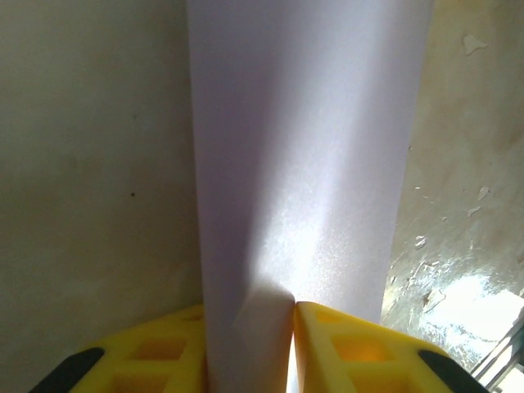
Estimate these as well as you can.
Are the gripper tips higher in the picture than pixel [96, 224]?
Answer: No
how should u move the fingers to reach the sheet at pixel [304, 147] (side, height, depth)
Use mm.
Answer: Right 11mm, up 47mm and forward 12mm
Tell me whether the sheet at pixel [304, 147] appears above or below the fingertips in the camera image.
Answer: Above
